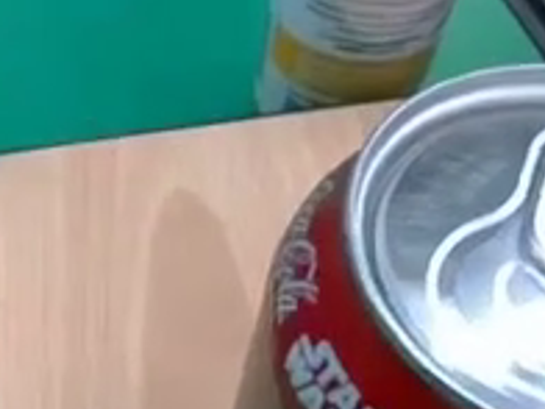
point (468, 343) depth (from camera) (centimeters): 10.4
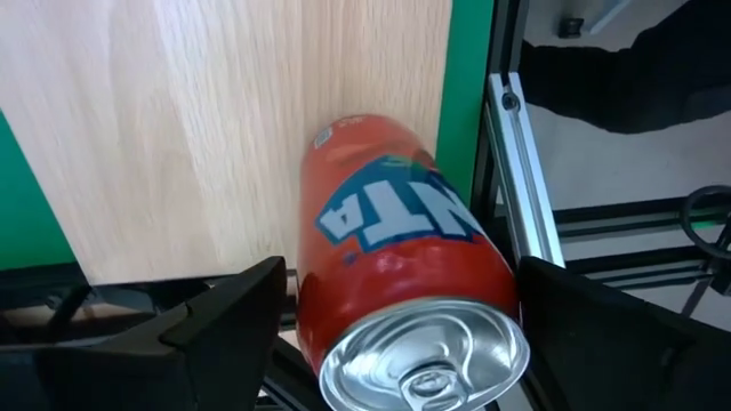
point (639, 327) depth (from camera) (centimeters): 6.5
